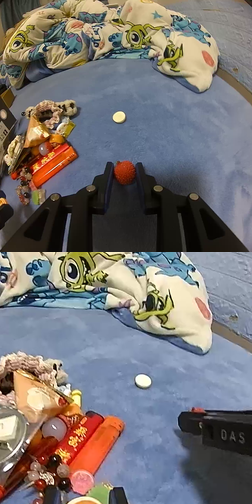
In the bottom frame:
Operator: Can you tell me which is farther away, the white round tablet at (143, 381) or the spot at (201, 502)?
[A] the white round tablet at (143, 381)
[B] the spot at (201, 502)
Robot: A
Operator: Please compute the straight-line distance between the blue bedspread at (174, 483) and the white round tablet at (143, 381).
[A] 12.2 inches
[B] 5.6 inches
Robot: B
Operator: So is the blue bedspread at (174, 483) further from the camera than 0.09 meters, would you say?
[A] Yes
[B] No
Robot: A
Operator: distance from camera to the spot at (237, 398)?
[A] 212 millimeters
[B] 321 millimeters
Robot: B
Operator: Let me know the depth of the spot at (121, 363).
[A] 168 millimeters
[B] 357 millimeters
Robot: B
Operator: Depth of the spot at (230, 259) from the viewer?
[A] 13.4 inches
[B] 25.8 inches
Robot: B
